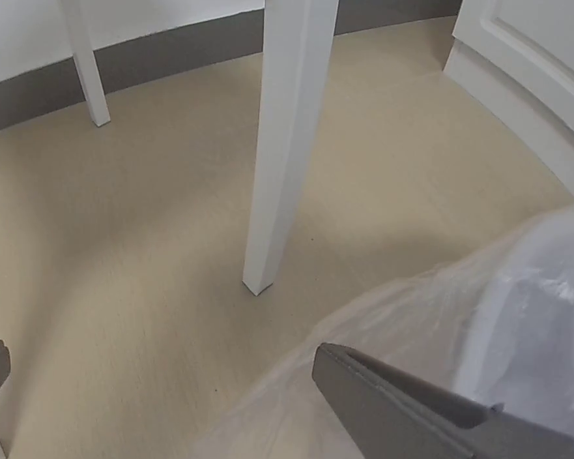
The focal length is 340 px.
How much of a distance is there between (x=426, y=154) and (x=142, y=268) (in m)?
0.45

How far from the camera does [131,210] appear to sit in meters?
0.40

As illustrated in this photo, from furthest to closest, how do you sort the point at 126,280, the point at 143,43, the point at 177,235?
the point at 143,43, the point at 177,235, the point at 126,280

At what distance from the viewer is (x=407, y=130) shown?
56.0 cm

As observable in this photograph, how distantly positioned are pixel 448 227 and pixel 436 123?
0.21 meters

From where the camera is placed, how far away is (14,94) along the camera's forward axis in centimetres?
40.7

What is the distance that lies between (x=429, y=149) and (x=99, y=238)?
505mm

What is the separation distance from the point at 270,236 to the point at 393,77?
0.53 m

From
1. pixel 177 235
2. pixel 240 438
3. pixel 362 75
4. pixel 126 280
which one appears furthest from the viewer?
pixel 362 75

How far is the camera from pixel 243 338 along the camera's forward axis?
34.6 cm

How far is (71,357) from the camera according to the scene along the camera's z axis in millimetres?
295

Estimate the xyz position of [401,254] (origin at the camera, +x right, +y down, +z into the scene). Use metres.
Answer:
(0.140, 0.031, 0.431)

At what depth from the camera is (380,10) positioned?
727 millimetres

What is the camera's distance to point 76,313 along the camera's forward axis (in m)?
0.32

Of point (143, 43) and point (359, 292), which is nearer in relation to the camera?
point (359, 292)

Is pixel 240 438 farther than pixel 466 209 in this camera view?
No

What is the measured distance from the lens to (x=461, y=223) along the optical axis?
471 mm

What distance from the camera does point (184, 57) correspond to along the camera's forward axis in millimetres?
553

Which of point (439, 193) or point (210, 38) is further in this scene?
point (210, 38)

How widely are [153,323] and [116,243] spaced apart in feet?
0.37

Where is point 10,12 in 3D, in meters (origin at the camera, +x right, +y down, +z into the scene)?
(-0.381, -0.322, 0.313)

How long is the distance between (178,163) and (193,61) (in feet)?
0.82

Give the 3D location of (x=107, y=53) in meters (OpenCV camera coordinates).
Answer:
(-0.283, -0.297, 0.461)
